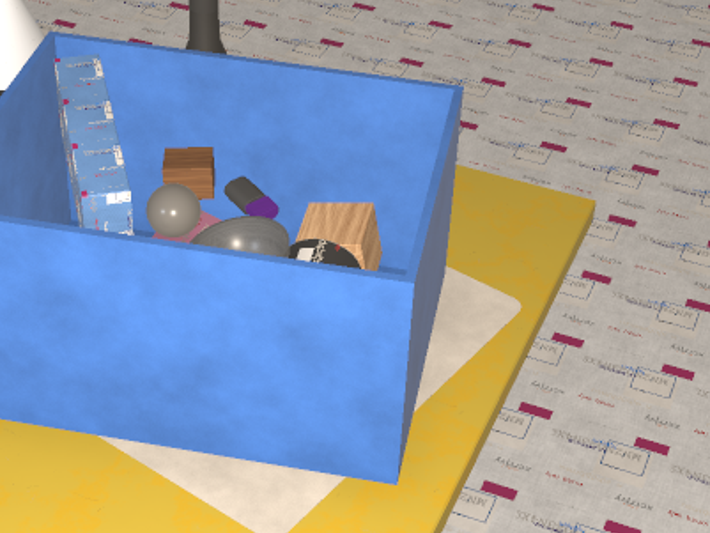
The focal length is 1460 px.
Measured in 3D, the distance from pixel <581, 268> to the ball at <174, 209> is 1.77 m.
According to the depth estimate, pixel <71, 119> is 1.26 m from the camera.
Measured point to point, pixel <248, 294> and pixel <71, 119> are 0.24 m apart.
